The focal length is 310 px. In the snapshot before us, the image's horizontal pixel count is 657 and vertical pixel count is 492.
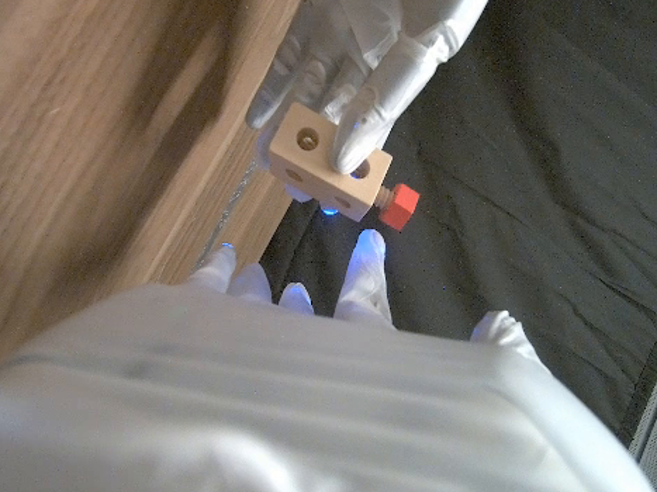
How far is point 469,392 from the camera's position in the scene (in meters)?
0.062

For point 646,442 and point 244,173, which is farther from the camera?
point 646,442

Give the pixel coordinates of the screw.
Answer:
[398,208]

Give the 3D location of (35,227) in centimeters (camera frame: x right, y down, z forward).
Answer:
(-15.6, -0.9, 16.8)

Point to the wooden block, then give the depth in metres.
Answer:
(324,167), 0.172 metres

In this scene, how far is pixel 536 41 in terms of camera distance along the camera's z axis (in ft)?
2.314

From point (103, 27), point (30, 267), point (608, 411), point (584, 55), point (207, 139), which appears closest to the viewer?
point (103, 27)

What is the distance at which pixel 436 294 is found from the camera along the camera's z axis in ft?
2.112

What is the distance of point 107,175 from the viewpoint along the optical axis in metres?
0.196

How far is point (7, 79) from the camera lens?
12.9 centimetres

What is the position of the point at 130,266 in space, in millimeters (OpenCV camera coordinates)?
(-162, 16, 257)

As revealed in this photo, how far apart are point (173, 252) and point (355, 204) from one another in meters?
0.217

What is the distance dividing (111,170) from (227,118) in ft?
0.387

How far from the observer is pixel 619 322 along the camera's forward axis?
25.31 inches

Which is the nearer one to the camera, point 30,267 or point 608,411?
point 30,267

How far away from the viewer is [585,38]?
2.320 ft

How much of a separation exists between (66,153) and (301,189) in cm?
12.3

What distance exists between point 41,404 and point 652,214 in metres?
0.970

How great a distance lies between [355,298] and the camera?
0.122 meters
